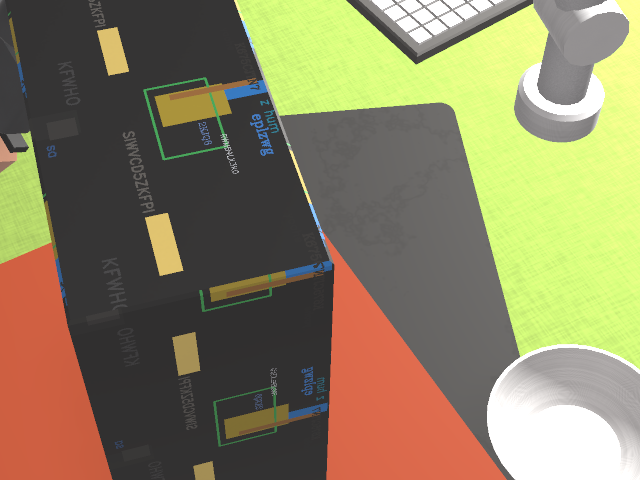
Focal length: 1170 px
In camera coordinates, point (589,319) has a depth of 934 millimeters.
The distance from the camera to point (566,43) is 948 millimeters.
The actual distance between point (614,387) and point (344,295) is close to 359 millimeters.
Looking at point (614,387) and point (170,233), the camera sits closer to point (170,233).
